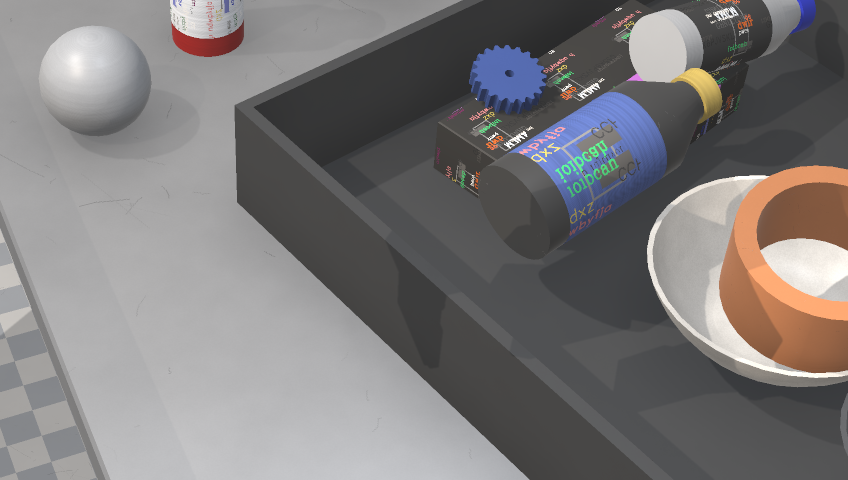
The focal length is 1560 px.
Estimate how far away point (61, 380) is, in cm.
84.6
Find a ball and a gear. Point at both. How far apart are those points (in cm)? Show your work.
Ball: pixel (95, 80), depth: about 91.2 cm
Gear: pixel (507, 79), depth: about 93.5 cm
Offset in the image plane: about 24.3 cm
Depth offset = 93.5 - 91.2 = 2.3 cm
Straight-line distance = sqrt(offset in the image plane^2 + depth offset^2) = sqrt(24.3^2 + 2.3^2) = 24.4 cm
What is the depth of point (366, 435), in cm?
80.7
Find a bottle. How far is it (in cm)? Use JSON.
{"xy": [713, 35], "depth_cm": 92.6}
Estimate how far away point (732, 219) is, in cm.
89.5
